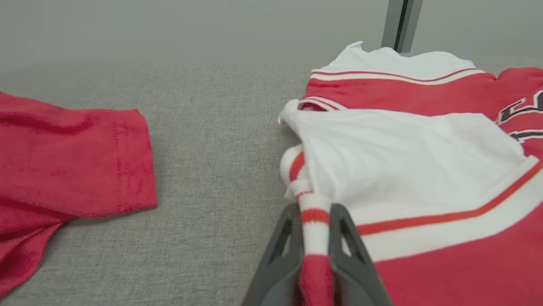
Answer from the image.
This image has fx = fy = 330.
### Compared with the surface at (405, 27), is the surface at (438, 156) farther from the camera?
No.

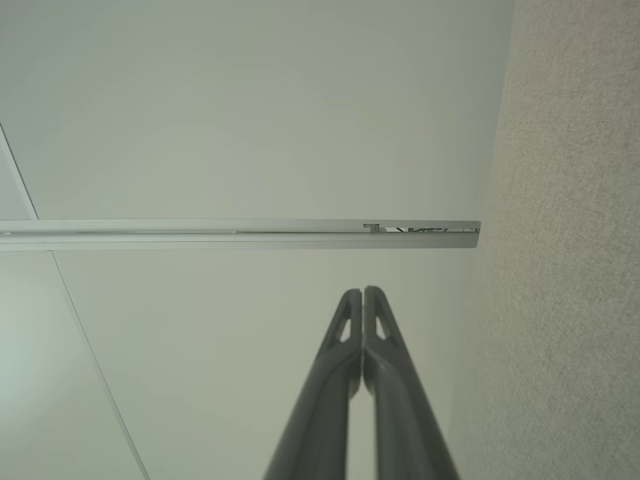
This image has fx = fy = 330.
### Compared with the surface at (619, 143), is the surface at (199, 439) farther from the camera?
Yes.

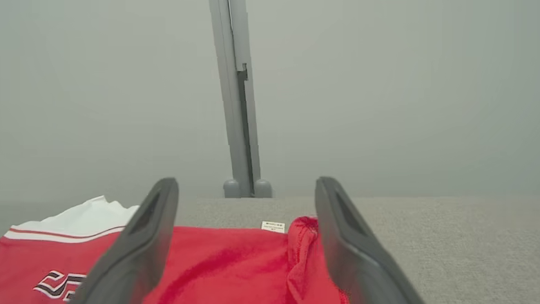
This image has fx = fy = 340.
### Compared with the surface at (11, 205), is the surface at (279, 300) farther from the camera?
No.

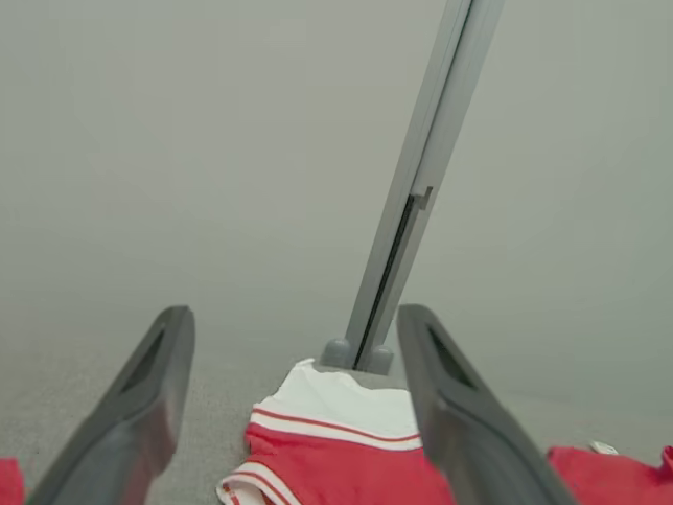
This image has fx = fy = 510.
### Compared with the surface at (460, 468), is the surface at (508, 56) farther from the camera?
Yes.

